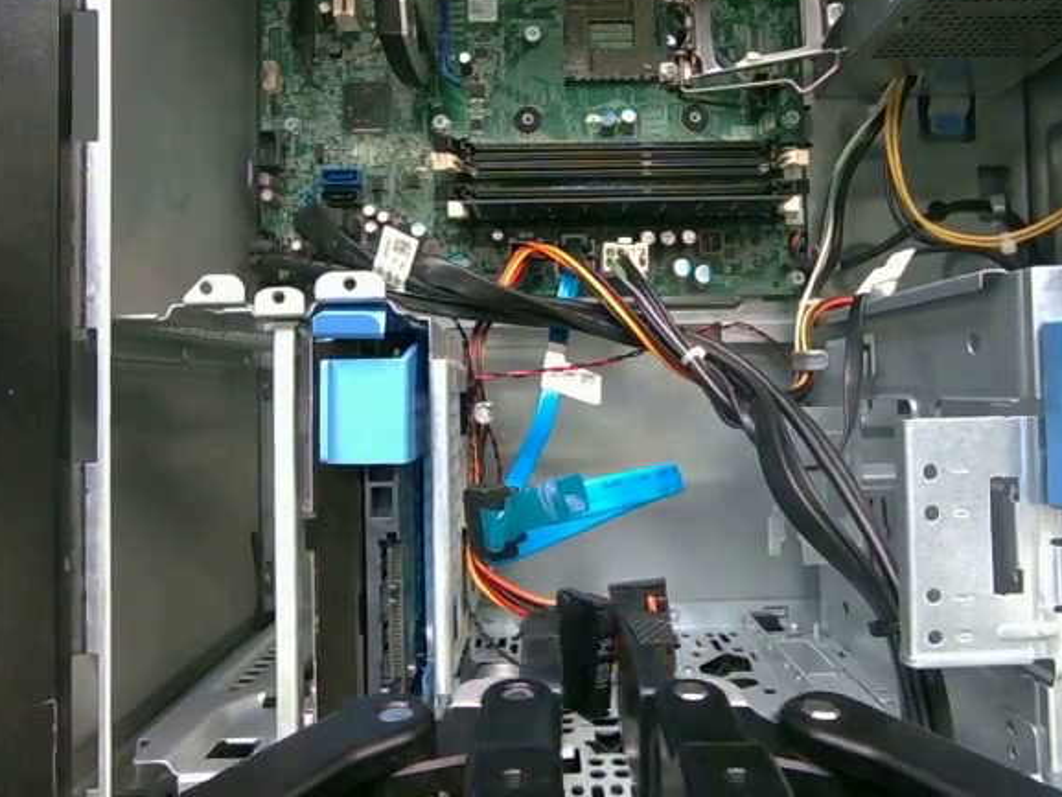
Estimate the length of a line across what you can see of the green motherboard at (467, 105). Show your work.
Real span ≈ 24.2 cm
Opposite edges: (262, 105), (803, 105)
Span in the image = 803 − 262 = 541 px
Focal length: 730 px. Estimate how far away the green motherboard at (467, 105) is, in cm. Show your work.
Depth = focal length × real span / span in the image = 730 × 24.2 / 541 = 32.7 cm
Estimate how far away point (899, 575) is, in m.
0.181
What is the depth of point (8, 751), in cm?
16.1
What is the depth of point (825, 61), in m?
0.303
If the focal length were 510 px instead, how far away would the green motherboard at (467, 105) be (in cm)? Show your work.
Depth = focal length × real span / span in the image = 510 × 24.2 / 541 = 22.8 cm
